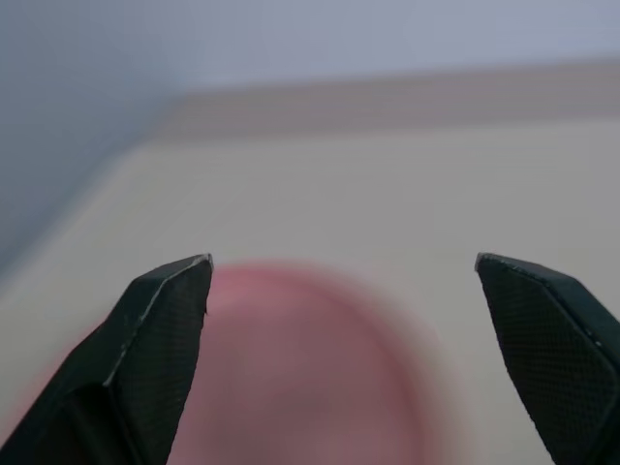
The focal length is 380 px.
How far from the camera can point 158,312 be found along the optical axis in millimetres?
69

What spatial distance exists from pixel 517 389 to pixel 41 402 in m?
0.09

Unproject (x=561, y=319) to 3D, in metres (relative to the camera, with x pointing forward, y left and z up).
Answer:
(0.067, -0.044, -0.015)

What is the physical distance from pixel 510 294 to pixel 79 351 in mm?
86

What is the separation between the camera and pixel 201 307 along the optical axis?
0.09 m

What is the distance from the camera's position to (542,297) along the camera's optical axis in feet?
0.24

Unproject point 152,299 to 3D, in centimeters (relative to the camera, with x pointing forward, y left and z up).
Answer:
(6.8, 2.8, -1.2)

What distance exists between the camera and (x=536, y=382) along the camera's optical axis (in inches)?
2.99

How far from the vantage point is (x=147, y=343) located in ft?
0.21

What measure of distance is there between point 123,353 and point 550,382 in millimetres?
76

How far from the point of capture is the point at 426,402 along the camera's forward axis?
16.9cm

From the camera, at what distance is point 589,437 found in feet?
0.20

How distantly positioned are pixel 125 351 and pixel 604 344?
7.6 centimetres

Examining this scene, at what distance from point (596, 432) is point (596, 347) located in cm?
1.4

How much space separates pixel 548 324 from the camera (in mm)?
71

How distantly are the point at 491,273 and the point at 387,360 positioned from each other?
0.11 meters

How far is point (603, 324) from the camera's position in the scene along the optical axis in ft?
0.21

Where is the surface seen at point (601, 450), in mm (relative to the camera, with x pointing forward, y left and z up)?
(60, -46, -35)
